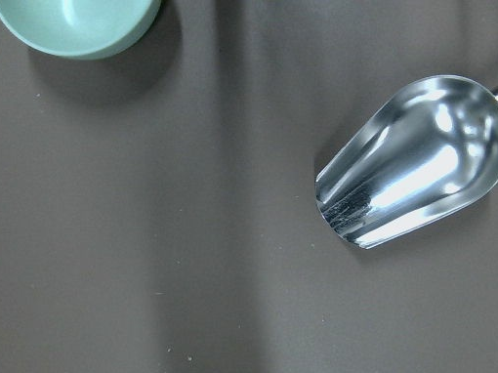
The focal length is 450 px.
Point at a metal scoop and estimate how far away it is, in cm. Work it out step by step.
Position in the image: (434, 150)
Opposite edges: (430, 77), (483, 194)
Size in the image = √((483 − 430)² + (194 − 77)²) = 128 px
Physical size ≈ 9.3 cm
Depth = focal length × physical size ÷ size in the image = 450 × 9.3 ÷ 128 = 32.7 cm
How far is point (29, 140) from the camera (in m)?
0.39
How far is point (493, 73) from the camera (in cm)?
35.8
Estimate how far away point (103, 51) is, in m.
0.34
